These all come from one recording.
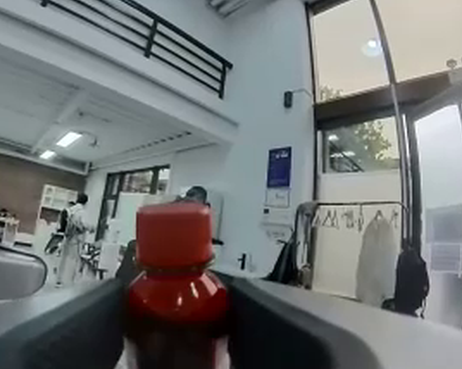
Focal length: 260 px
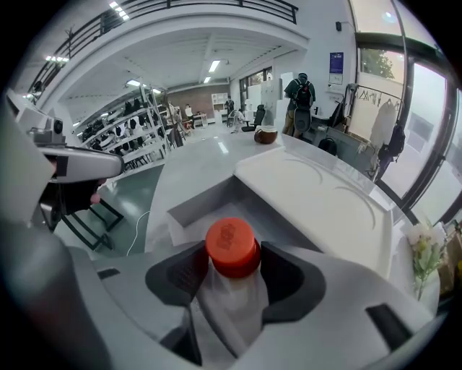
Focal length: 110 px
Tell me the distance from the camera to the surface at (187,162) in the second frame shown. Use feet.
1 foot.
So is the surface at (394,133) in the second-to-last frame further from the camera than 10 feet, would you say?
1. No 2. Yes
1. No
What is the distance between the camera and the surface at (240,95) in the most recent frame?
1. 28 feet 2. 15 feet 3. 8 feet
2. 15 feet
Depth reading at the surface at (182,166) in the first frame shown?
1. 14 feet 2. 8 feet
1. 14 feet
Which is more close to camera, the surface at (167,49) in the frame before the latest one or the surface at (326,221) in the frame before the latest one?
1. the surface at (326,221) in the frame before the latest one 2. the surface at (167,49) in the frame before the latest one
1. the surface at (326,221) in the frame before the latest one
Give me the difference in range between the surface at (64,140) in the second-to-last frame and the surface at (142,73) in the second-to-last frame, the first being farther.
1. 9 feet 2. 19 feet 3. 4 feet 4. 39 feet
3. 4 feet
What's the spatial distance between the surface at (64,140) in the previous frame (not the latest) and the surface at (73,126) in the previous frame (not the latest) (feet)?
1 foot.
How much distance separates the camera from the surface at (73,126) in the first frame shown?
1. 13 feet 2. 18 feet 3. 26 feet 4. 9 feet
1. 13 feet
